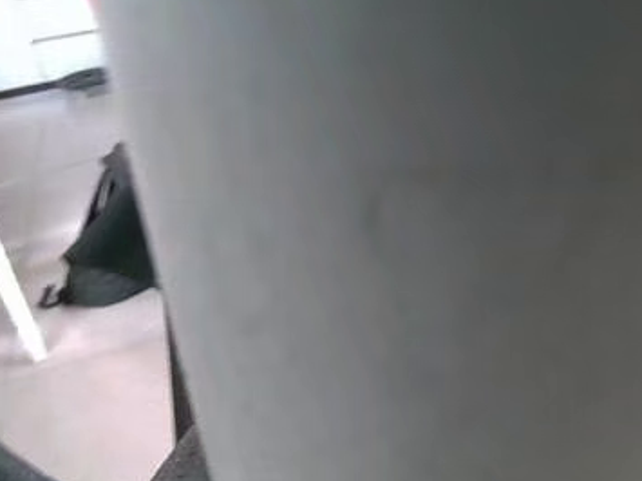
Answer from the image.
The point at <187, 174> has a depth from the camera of 2.2in.
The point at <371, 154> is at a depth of 1.9in.
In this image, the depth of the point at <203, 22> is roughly 1.9in.
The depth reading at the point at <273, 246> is 2.1in.
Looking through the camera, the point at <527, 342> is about 1.9in away.
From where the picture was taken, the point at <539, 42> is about 1.7in away.
